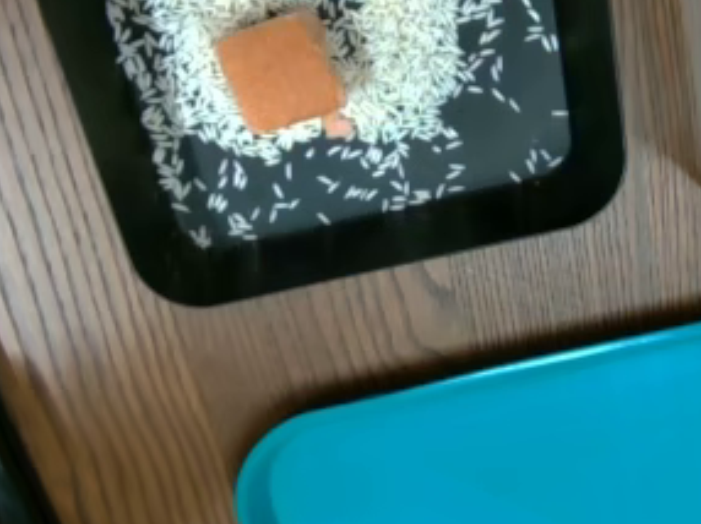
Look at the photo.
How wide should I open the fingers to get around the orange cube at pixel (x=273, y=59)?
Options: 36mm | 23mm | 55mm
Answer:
36mm
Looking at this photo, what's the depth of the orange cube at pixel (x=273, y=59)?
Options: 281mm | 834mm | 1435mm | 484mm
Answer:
281mm
